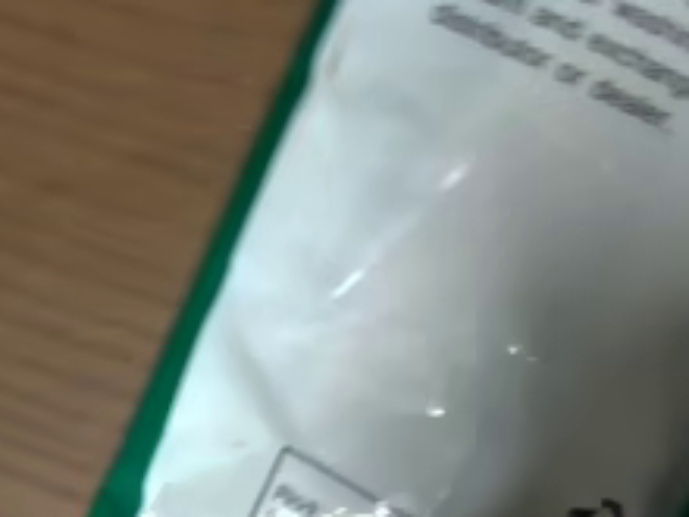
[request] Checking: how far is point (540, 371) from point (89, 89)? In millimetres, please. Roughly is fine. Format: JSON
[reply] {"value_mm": 58}
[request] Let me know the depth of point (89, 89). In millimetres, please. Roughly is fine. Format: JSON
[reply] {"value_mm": 113}
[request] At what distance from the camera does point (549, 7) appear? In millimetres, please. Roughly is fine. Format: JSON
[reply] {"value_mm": 86}
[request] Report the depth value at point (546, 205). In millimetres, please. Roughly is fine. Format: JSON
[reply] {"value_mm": 87}
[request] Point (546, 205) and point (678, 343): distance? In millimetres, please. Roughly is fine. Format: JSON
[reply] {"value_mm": 16}
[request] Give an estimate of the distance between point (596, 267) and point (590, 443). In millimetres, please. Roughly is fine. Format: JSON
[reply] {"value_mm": 15}
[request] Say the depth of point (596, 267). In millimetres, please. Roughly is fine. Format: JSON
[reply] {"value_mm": 85}
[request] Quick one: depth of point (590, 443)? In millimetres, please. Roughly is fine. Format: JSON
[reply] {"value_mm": 86}
